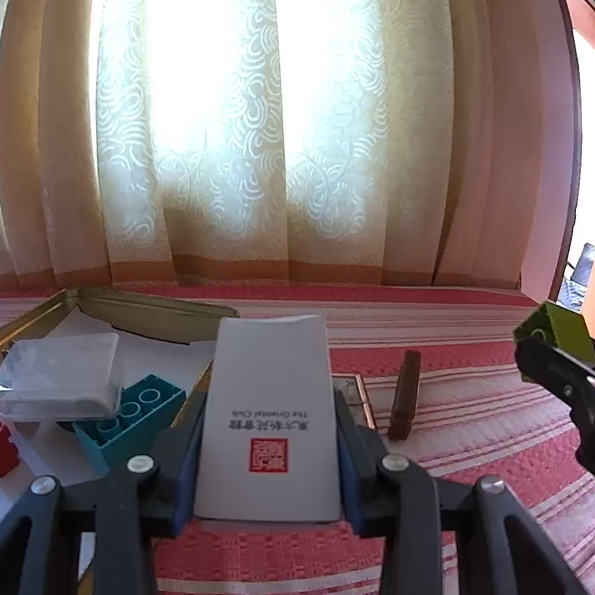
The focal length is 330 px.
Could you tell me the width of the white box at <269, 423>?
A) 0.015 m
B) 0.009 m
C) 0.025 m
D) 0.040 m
D) 0.040 m

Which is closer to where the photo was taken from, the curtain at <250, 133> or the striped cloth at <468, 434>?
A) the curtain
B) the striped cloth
B) the striped cloth

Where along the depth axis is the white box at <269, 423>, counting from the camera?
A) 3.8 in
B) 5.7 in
A) 3.8 in

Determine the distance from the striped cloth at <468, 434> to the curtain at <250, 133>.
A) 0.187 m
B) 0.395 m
B) 0.395 m

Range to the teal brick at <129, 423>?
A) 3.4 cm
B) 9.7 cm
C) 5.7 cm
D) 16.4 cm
D) 16.4 cm

